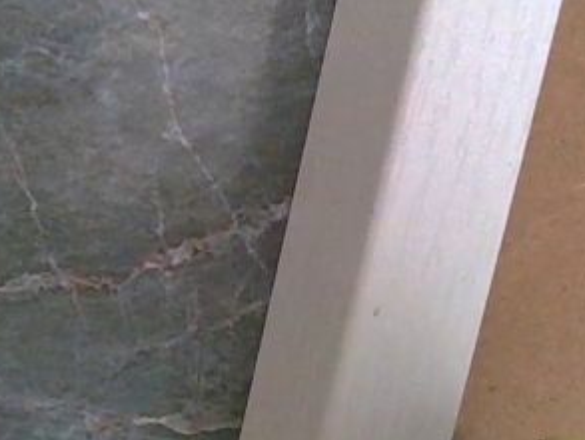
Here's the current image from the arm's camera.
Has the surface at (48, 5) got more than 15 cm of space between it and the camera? No.
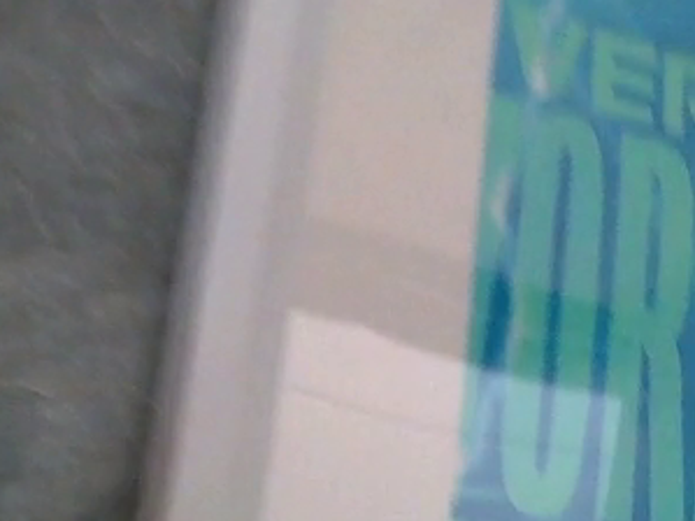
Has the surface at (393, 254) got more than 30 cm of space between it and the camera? No.
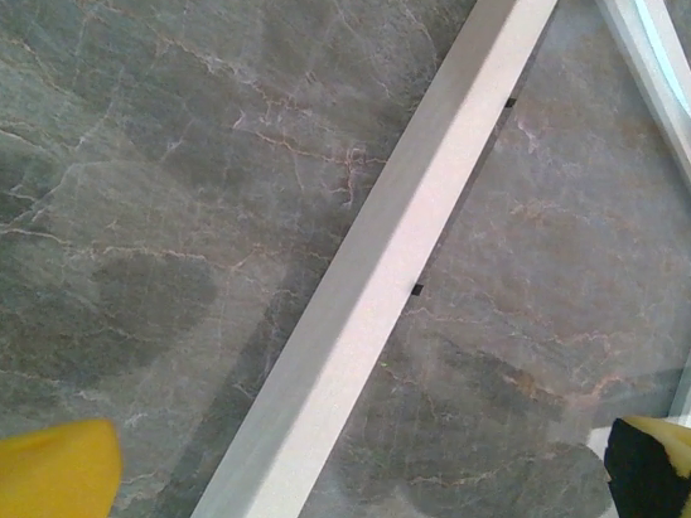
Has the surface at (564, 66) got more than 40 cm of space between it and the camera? No.
